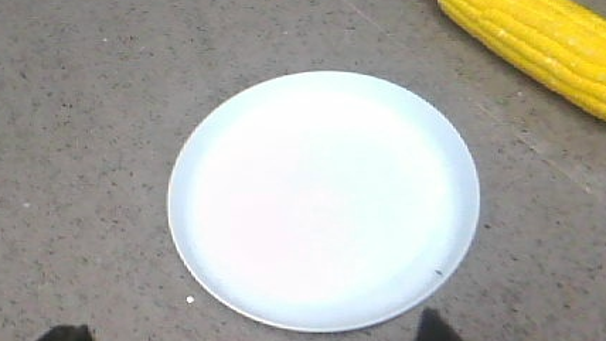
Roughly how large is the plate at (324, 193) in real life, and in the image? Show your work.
True size ~ 18.1 cm
Edges: (168, 215), (477, 187)
Size in the image = sqrt((477 - 168)**2 + (215 - 187)**2) = 310 px
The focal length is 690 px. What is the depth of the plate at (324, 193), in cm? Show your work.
Depth = focal length * true size / size in the image = 690 * 18.1 / 310 = 40.3 cm
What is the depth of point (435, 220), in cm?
40.9
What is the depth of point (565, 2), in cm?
43.7
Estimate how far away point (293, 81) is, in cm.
45.7
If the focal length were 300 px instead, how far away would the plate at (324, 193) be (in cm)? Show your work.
Depth = focal length * true size / size in the image = 300 * 18.1 / 310 = 17.5 cm
